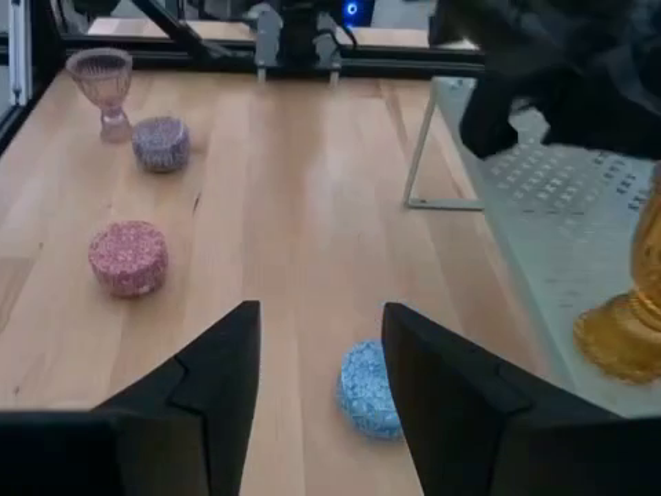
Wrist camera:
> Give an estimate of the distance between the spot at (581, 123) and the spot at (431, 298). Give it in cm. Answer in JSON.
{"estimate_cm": 18.5}
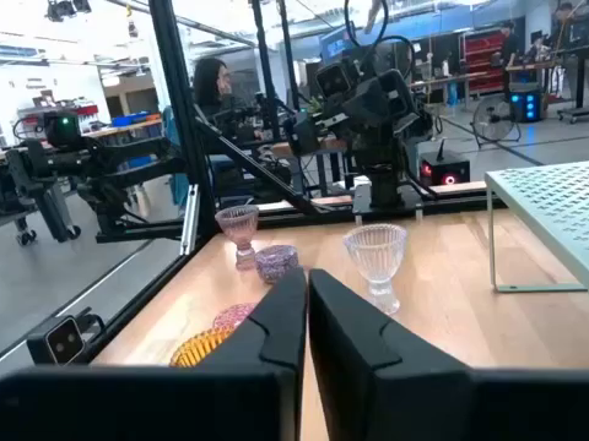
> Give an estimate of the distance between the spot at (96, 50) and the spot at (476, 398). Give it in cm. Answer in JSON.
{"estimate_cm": 556.4}
